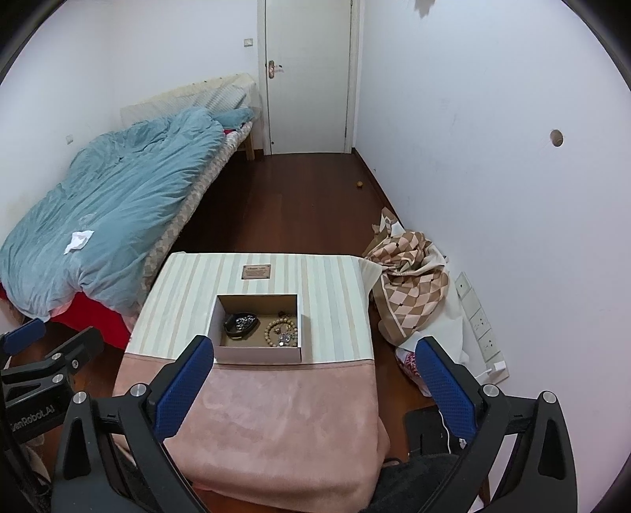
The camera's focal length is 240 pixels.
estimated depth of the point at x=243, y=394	405 mm
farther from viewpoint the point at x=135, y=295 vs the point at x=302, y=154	The point at x=302, y=154
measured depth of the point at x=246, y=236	1439 mm
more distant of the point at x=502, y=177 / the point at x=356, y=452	The point at x=502, y=177
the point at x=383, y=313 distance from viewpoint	884 mm
